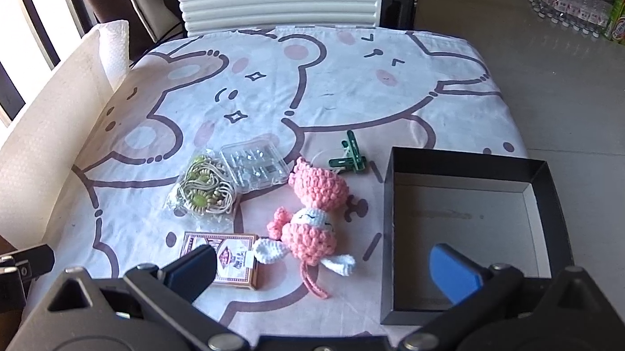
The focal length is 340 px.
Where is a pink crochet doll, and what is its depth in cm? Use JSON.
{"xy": [305, 233], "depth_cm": 31.0}
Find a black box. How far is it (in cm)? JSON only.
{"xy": [494, 206], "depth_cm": 35.3}
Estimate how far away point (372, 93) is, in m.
0.501
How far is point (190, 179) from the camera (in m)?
0.390
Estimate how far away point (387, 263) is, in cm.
30.5
